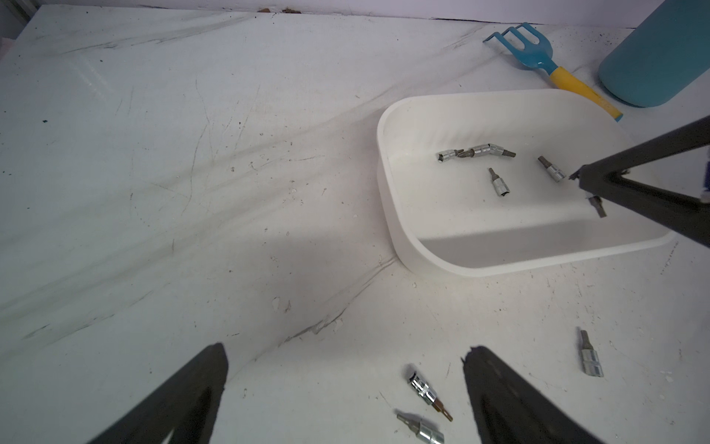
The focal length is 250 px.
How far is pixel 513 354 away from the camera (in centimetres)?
21.1

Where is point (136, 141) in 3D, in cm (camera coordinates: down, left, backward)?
(-7.8, 23.4, -27.4)

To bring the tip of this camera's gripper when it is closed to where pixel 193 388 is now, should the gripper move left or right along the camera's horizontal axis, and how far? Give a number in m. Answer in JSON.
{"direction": "left", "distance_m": 0.048}

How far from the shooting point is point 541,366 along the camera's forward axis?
208 millimetres

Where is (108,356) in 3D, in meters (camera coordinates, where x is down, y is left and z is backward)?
(0.099, 0.183, -0.189)

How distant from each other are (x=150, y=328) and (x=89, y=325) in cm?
4.6

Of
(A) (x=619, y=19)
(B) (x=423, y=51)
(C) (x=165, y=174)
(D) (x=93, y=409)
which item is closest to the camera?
(D) (x=93, y=409)

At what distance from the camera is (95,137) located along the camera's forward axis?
27.2 centimetres

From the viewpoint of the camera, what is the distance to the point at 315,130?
0.979 ft

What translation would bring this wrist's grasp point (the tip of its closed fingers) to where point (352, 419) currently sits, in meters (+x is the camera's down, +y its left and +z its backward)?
(0.088, -0.002, -0.089)

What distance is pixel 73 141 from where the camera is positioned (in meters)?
0.268

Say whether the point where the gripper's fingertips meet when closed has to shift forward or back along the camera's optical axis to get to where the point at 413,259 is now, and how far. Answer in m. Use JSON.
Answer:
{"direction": "forward", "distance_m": 0.100}

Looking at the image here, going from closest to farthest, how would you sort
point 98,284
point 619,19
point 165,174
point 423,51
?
1. point 98,284
2. point 165,174
3. point 423,51
4. point 619,19

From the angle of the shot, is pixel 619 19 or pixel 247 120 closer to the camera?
pixel 247 120

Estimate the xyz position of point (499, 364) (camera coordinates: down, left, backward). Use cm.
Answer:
(4.5, -4.9, -8.1)

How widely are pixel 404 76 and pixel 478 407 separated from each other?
0.367 metres

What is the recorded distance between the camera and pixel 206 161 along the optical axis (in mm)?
269

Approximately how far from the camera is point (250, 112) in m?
0.303

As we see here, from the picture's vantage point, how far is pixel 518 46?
38.9 centimetres

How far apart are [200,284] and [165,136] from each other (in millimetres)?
171

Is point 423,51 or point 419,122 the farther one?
point 423,51

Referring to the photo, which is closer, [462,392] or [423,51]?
[462,392]

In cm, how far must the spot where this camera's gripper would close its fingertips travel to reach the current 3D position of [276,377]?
12.8

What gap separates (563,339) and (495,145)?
198 millimetres

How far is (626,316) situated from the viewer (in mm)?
232

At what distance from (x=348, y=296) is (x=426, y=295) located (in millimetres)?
71

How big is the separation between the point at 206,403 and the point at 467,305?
0.210 metres
